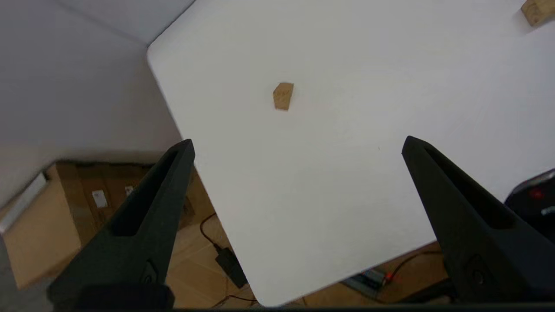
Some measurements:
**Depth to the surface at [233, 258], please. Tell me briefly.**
I'd estimate 1.312 m.

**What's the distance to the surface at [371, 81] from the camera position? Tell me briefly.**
Roughly 0.441 m from the viewpoint.

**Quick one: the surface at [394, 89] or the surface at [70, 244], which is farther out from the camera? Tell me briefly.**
the surface at [70, 244]

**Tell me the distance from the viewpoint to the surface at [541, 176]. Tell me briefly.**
The surface at [541, 176] sits about 0.359 m away.

